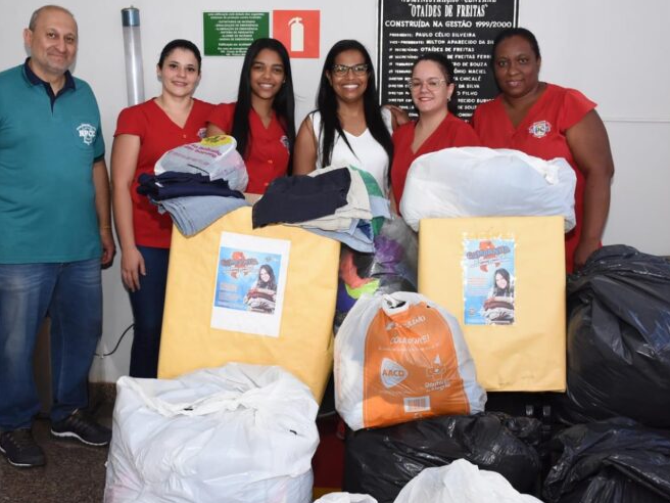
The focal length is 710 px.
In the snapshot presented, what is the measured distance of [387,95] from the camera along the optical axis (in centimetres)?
314

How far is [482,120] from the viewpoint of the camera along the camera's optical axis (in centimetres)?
277

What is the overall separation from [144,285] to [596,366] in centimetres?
163

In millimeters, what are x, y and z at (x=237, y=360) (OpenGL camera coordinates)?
(-281, -313, -2052)

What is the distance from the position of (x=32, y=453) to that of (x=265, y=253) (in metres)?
1.40

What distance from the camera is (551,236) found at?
2.03 m

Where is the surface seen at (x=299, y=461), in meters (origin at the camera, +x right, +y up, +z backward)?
(-0.09, -0.52, -1.78)

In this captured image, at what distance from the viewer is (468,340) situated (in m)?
2.03

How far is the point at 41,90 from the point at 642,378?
7.47 feet

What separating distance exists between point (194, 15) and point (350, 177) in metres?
1.45

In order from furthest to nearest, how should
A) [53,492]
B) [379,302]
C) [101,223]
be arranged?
[101,223] → [53,492] → [379,302]

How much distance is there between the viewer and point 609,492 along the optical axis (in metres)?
1.71

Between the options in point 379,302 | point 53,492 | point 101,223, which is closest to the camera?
point 379,302

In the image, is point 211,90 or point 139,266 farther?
point 211,90

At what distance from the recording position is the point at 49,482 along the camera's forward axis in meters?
2.60

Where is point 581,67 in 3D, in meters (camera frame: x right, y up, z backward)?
(1.04, 0.77, -3.02)

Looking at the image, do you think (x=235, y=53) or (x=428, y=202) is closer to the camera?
(x=428, y=202)

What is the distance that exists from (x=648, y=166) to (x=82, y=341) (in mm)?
2480

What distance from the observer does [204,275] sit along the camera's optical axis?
6.74ft

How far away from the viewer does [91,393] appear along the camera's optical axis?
3.35 m

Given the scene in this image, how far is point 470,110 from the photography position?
3130 millimetres

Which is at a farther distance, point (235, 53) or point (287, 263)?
point (235, 53)

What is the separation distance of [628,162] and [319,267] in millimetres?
1722
